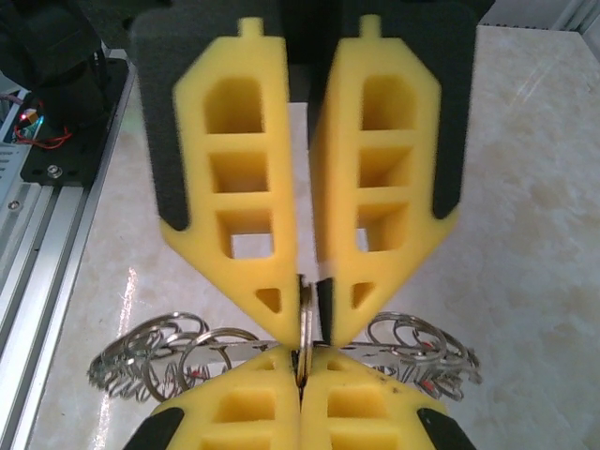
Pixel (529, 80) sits 55 cm from the camera.
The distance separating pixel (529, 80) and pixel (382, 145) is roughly 62 cm.
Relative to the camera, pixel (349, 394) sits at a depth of 7 cm.
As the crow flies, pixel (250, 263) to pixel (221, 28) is 4 cm.
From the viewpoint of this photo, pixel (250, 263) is 7 cm away.
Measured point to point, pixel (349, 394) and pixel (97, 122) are 45 cm apart.
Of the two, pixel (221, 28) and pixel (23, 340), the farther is pixel (23, 340).
